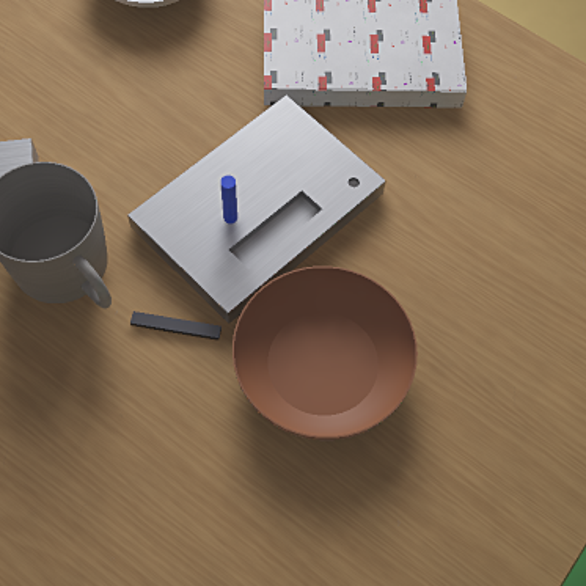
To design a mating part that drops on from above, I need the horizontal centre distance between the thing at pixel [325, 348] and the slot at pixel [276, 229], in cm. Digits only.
13.3
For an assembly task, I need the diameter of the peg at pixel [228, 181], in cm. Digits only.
1.3
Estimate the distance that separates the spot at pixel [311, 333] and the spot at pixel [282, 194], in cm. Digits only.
14.0
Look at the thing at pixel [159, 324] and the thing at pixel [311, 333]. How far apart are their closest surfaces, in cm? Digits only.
2.7
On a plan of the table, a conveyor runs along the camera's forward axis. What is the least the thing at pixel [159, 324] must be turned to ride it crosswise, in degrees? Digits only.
10
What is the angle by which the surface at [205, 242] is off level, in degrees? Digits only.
0
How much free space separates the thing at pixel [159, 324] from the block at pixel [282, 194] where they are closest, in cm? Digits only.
0.8
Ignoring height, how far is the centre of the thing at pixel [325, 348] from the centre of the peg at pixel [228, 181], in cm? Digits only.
16.2
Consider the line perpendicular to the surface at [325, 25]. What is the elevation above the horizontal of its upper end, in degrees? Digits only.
90
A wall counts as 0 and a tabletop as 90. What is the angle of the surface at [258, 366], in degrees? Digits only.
62
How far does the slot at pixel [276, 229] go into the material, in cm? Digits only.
1.0
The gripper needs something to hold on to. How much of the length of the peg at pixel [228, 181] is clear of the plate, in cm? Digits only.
6.1
